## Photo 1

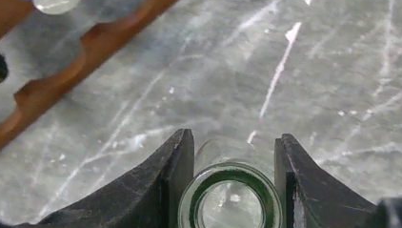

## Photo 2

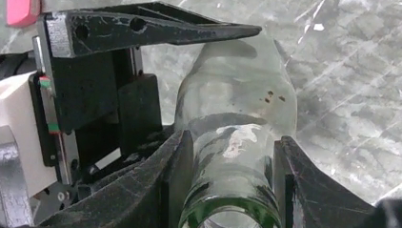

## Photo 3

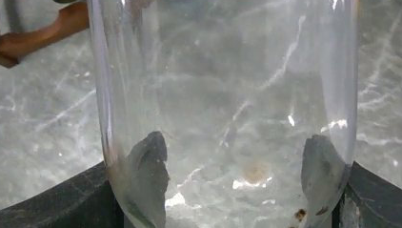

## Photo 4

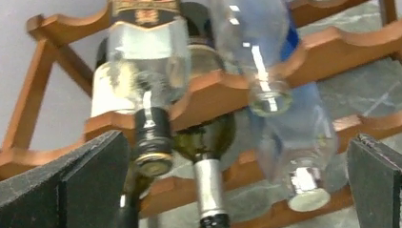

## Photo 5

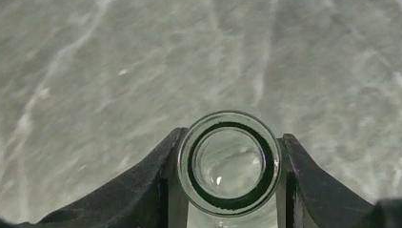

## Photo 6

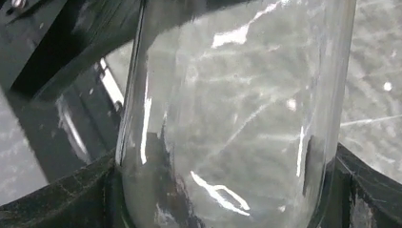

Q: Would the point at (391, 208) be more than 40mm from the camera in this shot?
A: Yes.
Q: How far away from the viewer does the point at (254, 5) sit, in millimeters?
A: ~123mm.
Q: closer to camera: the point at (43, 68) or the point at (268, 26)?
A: The point at (268, 26).
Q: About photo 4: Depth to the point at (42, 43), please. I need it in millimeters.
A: ~516mm.
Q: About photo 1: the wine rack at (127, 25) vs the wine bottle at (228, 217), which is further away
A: The wine rack.
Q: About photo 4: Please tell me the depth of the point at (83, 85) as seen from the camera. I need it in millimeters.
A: ~580mm.
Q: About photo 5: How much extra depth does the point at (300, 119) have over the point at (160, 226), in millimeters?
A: ~268mm.
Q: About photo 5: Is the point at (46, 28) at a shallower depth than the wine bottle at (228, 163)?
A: No.
